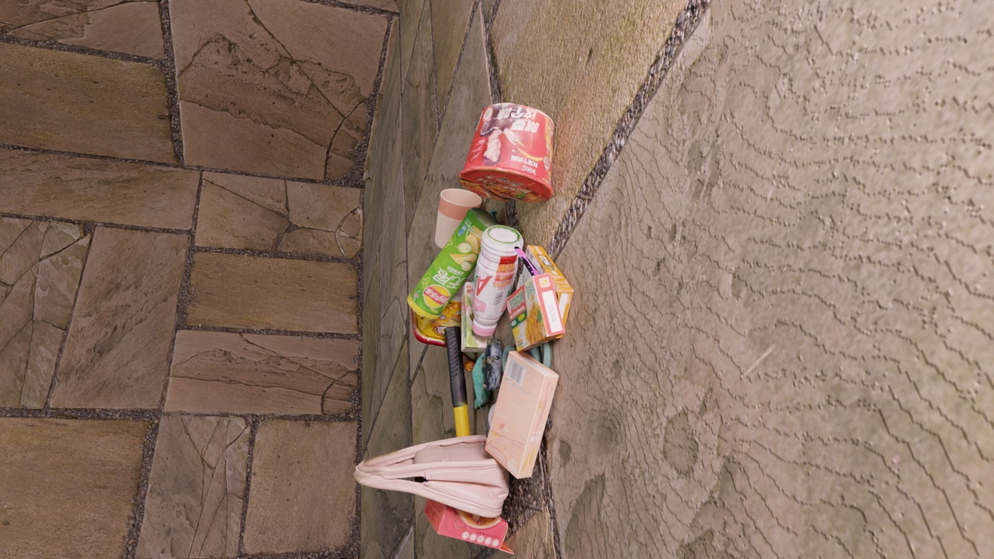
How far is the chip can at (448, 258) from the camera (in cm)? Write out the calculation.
Edge pixels: (489, 213), (418, 314)
True span across the view ≈ 22.4 cm
Span in the image = √((489 − 418)² + (314 − 213)²) = 123 px
Focal length ≈ 710 px
Depth = focal length × true span / span in the image = 710 × 22.4 / 123 = 129.3 cm
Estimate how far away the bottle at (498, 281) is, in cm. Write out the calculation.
Edge pixels: (505, 225), (482, 338)
True span across the view ≈ 19.1 cm
Span in the image = √((505 − 482)² + (338 − 225)²) = 115 px
Depth = focal length × true span / span in the image = 710 × 19.1 / 115 = 117.9 cm
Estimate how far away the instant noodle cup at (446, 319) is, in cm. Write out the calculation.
Edge pixels: (461, 289), (417, 339)
True span across the view ≈ 13.4 cm
Span in the image = √((461 − 417)² + (339 − 289)²) = 67 px
Depth = focal length × true span / span in the image = 710 × 13.4 / 67 = 142.0 cm
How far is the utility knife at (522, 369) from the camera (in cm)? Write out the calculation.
Edge pixels: (508, 351), (519, 479)
True span across the view ≈ 19.7 cm
Span in the image = √((519 − 508)² + (479 − 351)²) = 128 px
Depth = focal length × true span / span in the image = 710 × 19.7 / 128 = 109.3 cm
